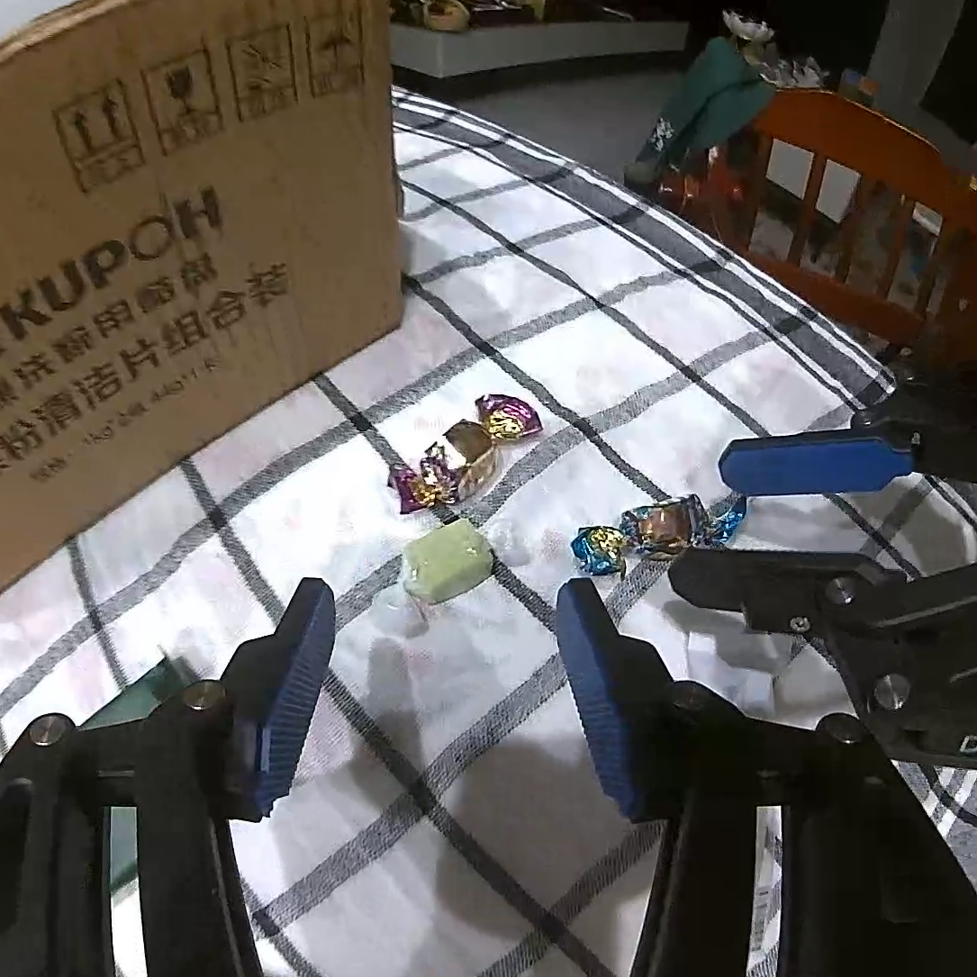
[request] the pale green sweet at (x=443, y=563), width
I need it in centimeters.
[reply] 2.7 centimeters
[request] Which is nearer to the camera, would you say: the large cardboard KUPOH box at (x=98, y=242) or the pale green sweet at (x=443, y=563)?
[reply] The large cardboard KUPOH box
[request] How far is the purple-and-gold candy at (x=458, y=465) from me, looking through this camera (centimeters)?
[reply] 16.8 centimeters
